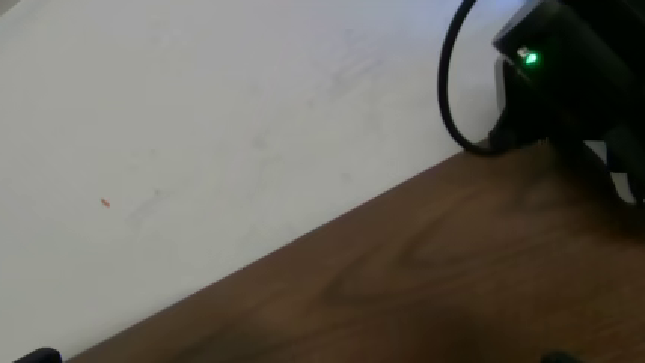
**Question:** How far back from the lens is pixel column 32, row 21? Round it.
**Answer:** 15 inches, roughly.

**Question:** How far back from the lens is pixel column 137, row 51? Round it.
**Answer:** 17 inches, roughly.

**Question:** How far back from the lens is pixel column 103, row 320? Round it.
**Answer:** 24 inches, roughly.

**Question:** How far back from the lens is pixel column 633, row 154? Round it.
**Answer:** 9 inches, roughly.

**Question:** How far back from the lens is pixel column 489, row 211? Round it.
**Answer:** 18 inches, roughly.

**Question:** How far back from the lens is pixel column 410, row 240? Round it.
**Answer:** 19 inches, roughly.

